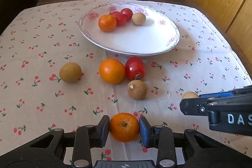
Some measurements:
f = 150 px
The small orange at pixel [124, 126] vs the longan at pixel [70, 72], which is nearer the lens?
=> small orange
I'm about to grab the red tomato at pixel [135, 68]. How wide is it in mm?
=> 28
